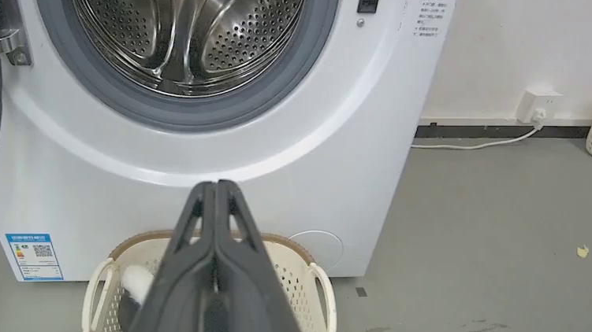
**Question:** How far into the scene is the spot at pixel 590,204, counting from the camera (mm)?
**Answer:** Approximately 1043 mm.

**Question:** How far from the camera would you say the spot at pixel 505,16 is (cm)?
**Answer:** Approximately 106.8 cm.

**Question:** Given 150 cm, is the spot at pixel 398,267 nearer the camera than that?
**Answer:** Yes.

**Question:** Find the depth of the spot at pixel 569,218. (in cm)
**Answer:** Approximately 98.4 cm.

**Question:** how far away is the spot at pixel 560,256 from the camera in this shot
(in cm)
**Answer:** Approximately 87.2 cm.

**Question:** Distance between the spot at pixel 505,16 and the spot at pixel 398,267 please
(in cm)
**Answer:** Approximately 72.4 cm.

